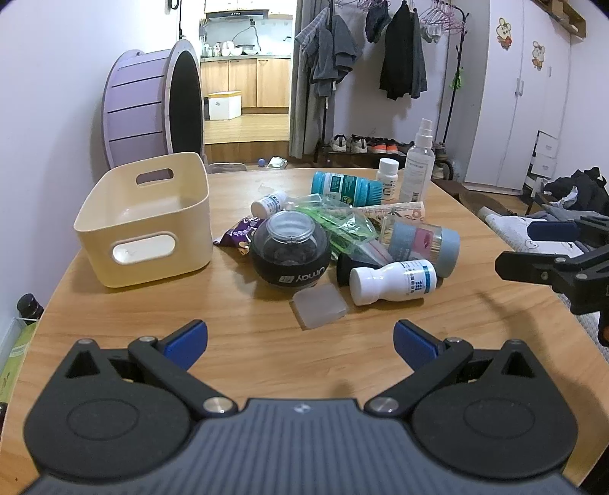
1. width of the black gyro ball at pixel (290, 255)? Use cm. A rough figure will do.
7 centimeters
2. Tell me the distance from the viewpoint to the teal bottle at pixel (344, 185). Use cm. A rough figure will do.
35 centimeters
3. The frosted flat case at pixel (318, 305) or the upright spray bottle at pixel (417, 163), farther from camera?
the upright spray bottle
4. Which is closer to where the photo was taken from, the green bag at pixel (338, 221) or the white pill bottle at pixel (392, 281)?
the white pill bottle
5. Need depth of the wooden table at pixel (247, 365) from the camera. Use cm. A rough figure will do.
19 centimeters
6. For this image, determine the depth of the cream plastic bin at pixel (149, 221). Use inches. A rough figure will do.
8 inches
